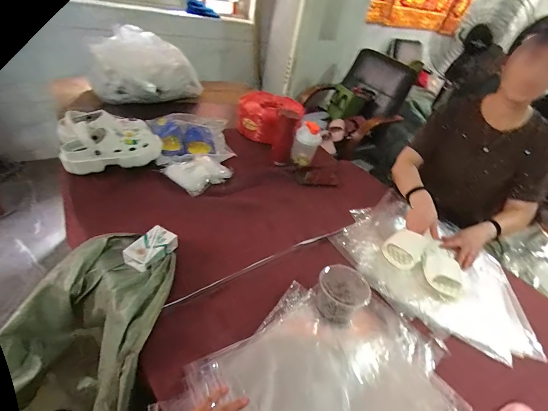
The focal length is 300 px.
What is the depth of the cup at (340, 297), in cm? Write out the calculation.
Opposite edges: (342, 264), (342, 324)
Physical size ≈ 13.8 cm
Size in the image = 324 - 264 = 60 px
Distance from the camera = focal length × physical size / size in the image = 300 × 13.8 / 60 = 69.0 cm
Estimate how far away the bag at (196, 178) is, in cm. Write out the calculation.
Opposite edges: (160, 170), (232, 174)
Physical size ≈ 24.0 cm
Size in the image = √((232 - 160)² + (174 - 170)²) = 72 px
Distance from the camera = focal length × physical size / size in the image = 300 × 24.0 / 72 = 100.0 cm
